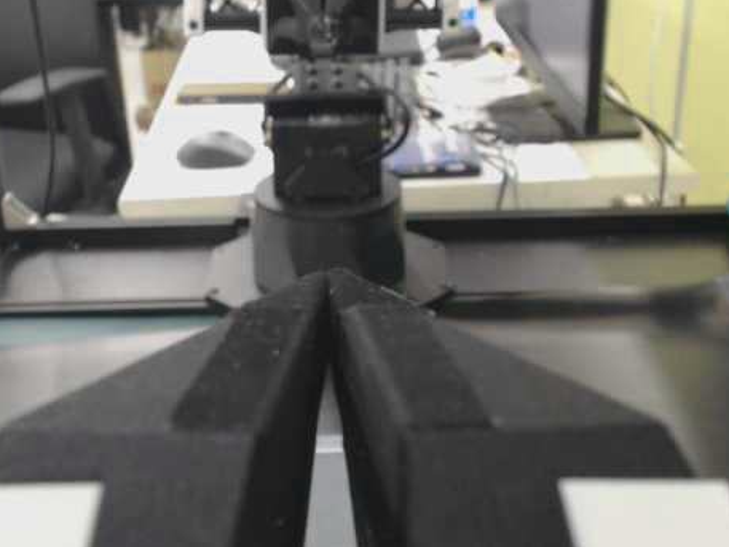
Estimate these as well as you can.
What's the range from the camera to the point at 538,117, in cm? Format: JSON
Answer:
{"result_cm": 126.5}
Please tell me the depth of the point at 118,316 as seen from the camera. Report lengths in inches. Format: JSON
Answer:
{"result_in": 30.3}
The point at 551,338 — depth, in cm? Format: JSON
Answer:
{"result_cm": 74.0}
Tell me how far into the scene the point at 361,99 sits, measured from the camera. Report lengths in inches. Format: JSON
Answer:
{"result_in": 26.5}
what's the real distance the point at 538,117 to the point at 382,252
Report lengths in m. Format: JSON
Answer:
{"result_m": 0.599}
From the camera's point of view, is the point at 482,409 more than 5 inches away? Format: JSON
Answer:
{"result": false}
